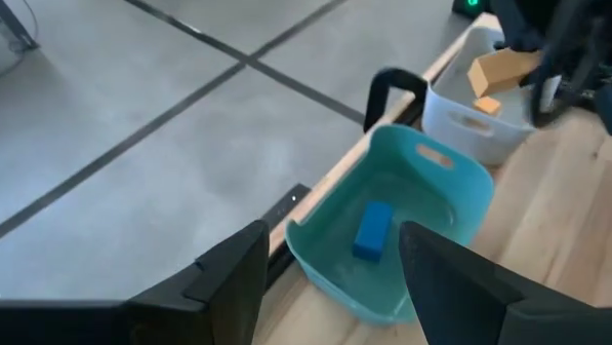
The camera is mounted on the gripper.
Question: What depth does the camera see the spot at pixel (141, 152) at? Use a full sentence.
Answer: The spot at pixel (141, 152) is at a depth of 1.60 metres.

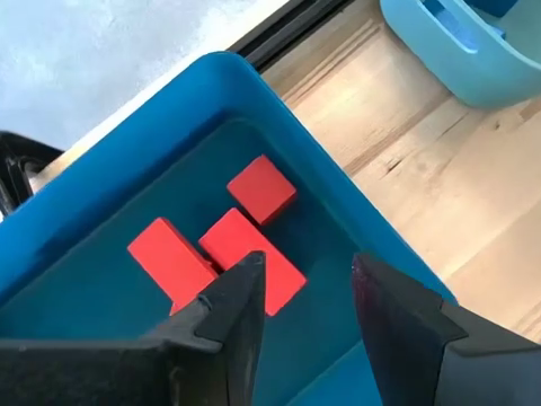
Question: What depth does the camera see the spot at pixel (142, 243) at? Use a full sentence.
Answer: The spot at pixel (142, 243) is at a depth of 0.20 metres.

